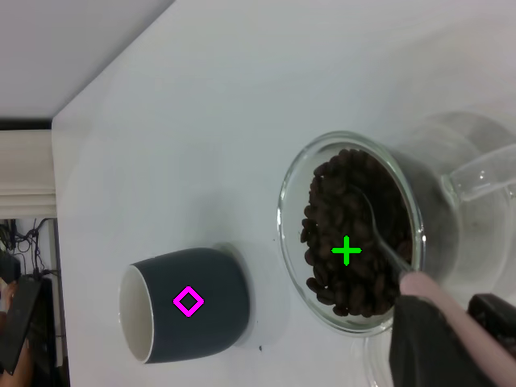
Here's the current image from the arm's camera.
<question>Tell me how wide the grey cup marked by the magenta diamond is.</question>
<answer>about 11.5 centimetres</answer>
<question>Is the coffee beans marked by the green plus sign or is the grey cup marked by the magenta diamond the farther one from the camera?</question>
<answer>the grey cup</answer>
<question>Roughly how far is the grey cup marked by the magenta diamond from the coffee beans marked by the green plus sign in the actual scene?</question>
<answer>about 19.3 centimetres</answer>
